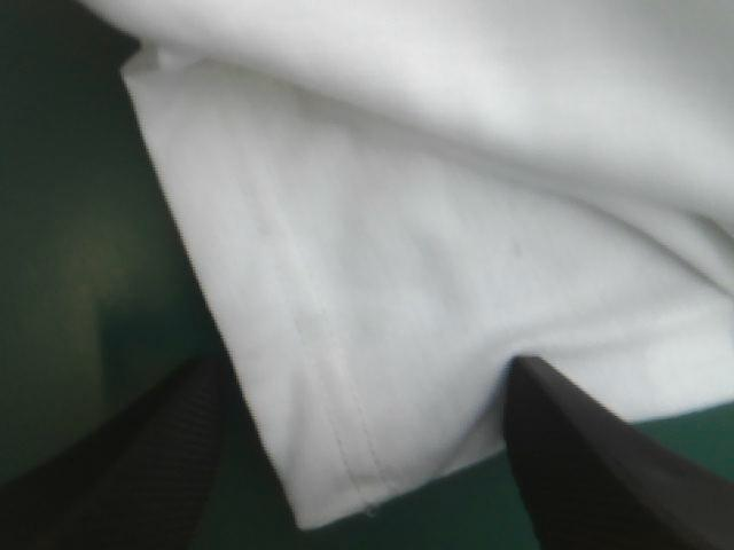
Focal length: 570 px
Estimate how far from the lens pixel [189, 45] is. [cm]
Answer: 9.8 centimeters
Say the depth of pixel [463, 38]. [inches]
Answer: 4.2 inches
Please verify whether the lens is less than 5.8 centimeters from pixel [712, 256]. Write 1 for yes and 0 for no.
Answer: 0
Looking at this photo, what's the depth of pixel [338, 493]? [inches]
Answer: 4.8 inches
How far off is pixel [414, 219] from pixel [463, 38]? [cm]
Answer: 3.5 centimeters
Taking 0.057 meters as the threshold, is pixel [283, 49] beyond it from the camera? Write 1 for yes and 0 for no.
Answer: 1
